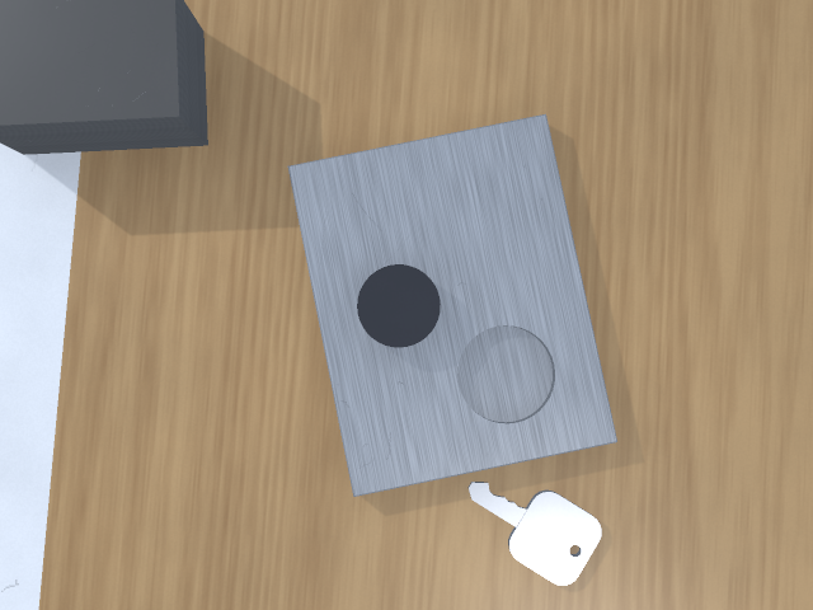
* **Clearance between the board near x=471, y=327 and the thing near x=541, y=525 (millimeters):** 4
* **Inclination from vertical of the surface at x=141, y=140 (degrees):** 0
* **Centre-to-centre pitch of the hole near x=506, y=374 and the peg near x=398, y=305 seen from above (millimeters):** 43
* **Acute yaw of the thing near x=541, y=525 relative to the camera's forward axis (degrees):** 60
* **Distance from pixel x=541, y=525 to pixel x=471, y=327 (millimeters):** 72
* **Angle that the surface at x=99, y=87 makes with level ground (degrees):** 0
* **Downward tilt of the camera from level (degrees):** 87
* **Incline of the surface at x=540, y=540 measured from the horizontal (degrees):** 0
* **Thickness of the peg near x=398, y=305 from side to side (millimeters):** 27
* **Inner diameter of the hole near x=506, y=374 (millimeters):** 33
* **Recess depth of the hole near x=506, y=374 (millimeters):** 4
